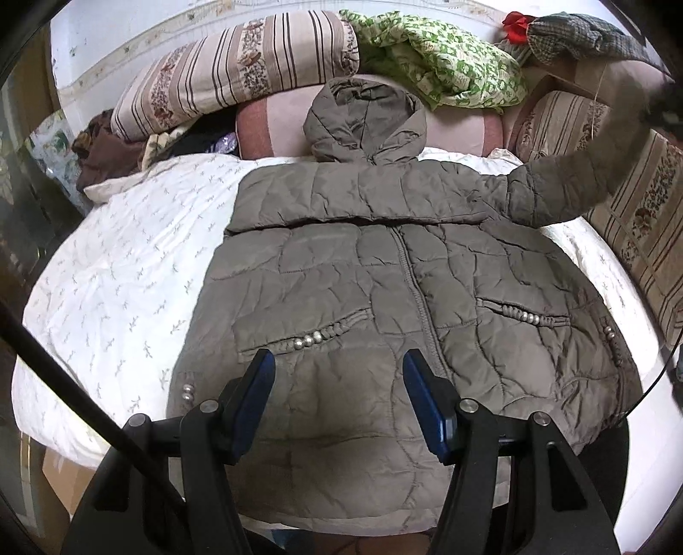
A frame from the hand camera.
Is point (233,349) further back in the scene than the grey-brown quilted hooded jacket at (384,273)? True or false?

False.

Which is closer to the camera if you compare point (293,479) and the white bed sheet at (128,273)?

Point (293,479).

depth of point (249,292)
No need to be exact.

Approximately 0.28m.

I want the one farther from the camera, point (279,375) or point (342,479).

Point (279,375).

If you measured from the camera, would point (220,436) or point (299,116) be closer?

Point (220,436).

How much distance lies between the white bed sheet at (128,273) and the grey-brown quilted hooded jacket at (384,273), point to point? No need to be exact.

Approximately 0.42m.

